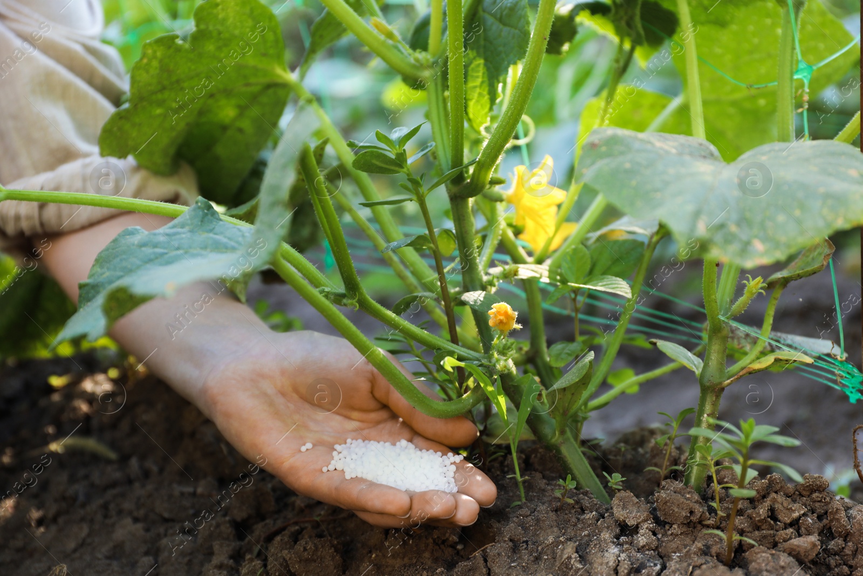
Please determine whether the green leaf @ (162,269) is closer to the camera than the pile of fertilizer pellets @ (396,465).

yes

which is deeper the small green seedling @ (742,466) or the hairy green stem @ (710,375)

The hairy green stem lies farther out.

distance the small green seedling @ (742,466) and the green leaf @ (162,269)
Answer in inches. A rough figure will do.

It's about 11 inches.

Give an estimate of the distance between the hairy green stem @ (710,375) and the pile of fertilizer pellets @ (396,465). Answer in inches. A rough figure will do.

Approximately 7 inches.

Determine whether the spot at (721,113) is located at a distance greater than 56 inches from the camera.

no

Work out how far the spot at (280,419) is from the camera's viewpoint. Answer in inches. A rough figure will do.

Around 21 inches.

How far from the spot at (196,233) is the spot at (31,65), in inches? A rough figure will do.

About 13 inches, straight-line.

